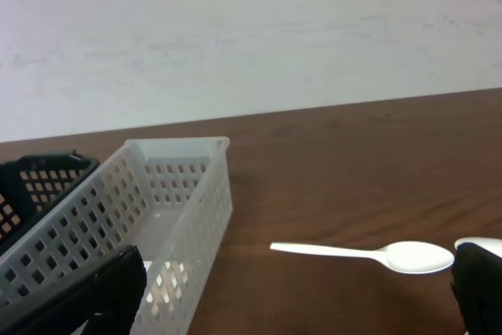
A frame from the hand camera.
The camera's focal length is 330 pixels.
[INFO] the black basket at (21, 188) L/R of the gripper: left
[INFO] the white basket at (151, 203) lateral position vs fingertips (centimetres): left by 17
[INFO] the black basket at (21, 188) distance to camera (centimetres): 36
[INFO] left/right shift for the white spoon at (409, 257) (centimetres): right by 11
[INFO] forward distance from the fingertips along the approach axis to the white spoon at (409, 257) (centimetres): 16
[INFO] fingertip approach distance the white basket at (151, 203) (centimetres): 26
